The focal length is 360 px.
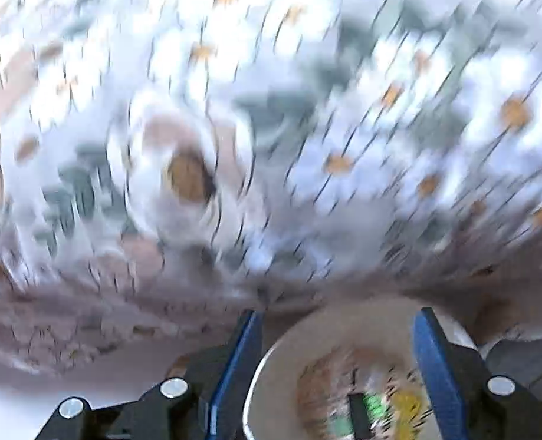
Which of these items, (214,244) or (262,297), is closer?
(214,244)

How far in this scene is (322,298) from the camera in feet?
0.837

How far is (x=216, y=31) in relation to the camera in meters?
0.188

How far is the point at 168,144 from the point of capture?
0.559ft

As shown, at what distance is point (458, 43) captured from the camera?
0.155 m

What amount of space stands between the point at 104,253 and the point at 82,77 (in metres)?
0.107

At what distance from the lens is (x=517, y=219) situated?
17.7 centimetres

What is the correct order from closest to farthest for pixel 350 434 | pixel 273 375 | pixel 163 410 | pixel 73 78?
1. pixel 163 410
2. pixel 73 78
3. pixel 273 375
4. pixel 350 434

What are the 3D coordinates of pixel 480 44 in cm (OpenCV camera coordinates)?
(10.7, -9.7, 15.3)

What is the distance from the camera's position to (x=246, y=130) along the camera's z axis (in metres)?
0.167

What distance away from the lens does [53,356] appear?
12.67 inches

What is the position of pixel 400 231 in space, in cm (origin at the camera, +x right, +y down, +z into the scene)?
(6.8, 0.6, 18.2)

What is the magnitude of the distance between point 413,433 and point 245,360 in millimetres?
438

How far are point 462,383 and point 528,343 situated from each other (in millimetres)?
527

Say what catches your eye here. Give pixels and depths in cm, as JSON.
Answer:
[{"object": "floral cloth", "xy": [341, 110], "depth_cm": 16.2}]

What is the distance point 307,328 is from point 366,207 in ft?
0.715

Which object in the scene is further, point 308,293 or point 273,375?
point 273,375

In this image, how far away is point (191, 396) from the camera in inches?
3.05
